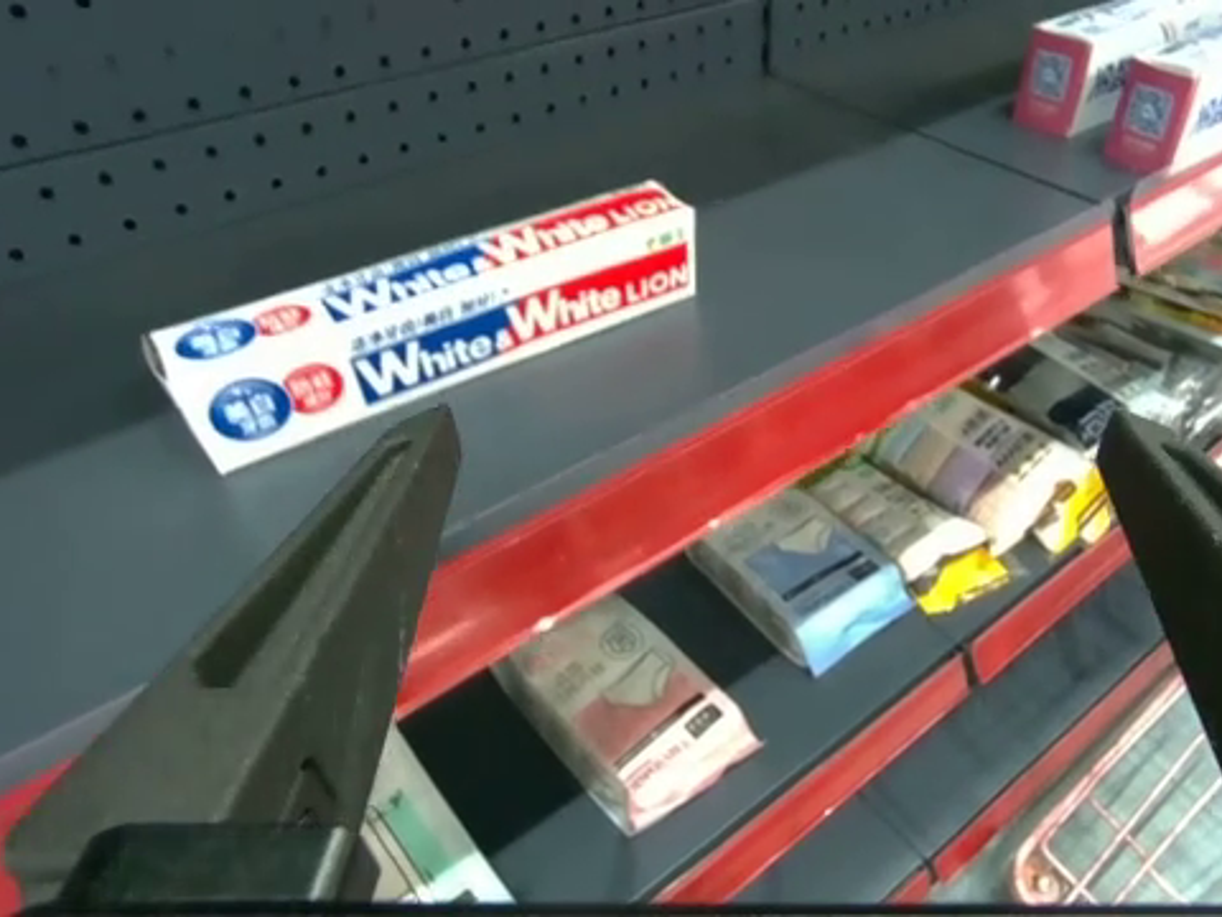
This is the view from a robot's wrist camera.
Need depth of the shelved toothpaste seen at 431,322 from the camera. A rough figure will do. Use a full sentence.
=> Looking through the camera, the shelved toothpaste seen at 431,322 is about 12 inches away.
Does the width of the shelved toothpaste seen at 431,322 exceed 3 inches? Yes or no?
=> No.
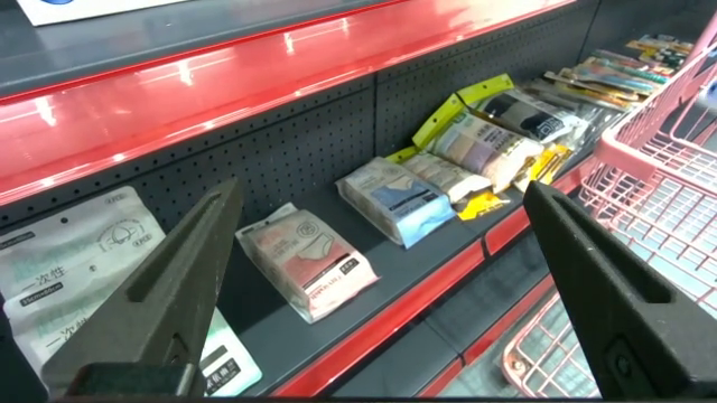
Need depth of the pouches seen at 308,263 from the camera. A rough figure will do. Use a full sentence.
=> Looking through the camera, the pouches seen at 308,263 is about 21 inches away.
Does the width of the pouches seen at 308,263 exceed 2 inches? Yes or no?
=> Yes.
